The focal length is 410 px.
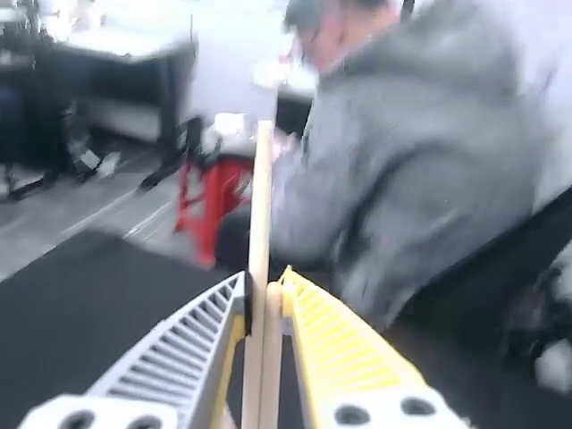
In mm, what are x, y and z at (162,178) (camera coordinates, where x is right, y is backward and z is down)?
(-654, -2333, -180)

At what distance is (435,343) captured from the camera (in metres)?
0.524

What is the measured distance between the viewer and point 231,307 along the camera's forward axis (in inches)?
4.35

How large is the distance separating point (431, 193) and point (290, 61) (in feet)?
4.090

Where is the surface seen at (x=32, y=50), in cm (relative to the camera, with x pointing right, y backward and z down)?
(-110.3, -184.3, -72.1)

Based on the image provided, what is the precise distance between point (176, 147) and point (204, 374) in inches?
91.43

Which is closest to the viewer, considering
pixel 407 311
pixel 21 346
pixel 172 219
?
pixel 21 346

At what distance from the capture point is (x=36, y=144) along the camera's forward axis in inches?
81.91

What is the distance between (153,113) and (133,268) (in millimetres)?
1871

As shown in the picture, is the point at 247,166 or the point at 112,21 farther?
the point at 112,21

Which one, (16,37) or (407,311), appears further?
(16,37)

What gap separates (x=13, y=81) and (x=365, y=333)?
86.59 inches

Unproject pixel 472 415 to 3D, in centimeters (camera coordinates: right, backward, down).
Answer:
(21.3, -44.2, 22.3)

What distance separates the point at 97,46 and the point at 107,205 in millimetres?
753

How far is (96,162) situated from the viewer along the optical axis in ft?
7.590

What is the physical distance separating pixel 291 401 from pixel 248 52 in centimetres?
183.2

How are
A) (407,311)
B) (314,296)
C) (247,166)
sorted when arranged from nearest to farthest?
(314,296)
(407,311)
(247,166)

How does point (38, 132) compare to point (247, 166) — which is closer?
point (247, 166)

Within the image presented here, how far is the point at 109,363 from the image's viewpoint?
0.442 meters

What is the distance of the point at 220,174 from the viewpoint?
5.054ft

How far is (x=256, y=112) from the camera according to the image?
2.083 metres

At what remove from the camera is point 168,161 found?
2.314 metres

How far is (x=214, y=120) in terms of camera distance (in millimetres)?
1565
